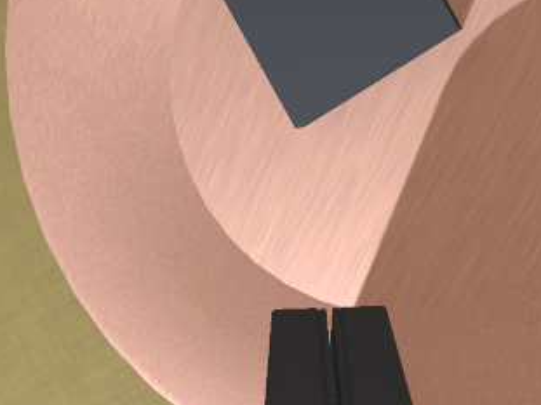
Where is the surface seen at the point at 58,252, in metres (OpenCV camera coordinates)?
(-0.064, 0.015, 0.233)

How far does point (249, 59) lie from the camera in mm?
216

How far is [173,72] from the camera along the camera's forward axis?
0.739ft

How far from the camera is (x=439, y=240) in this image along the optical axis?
204 mm

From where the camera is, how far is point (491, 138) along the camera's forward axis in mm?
195

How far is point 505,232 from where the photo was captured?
0.646ft

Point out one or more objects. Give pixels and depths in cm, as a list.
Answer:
- plate (477,178): 19.7 cm

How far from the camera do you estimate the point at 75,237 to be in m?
0.232

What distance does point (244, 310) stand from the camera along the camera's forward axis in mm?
224

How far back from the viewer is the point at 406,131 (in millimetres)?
202

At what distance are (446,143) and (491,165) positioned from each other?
0.042ft

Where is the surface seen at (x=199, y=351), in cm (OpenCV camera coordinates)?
(-2.1, 4.4, 22.6)
